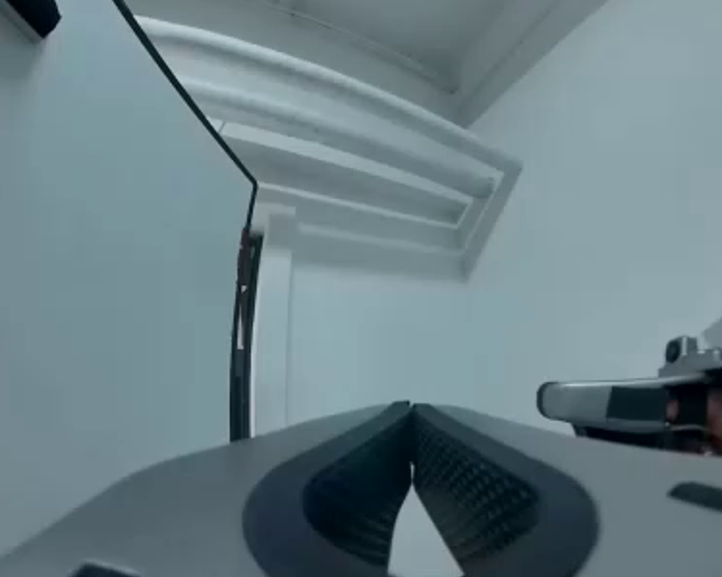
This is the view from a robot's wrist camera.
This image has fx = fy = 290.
Comparing how far point (226,330) and point (495,149) are from the camera, the nearer is point (226,330).
In terms of distance to the camera, between point (165,381) and point (358,253) the larger belongs to point (358,253).
In this image, the depth of point (383,157) is roughly 117 centimeters.
Measured point to point, point (165,381) and point (226,330) are 23 centimeters apart.
Point (545,93) lies at roughly 107 centimeters from the camera.
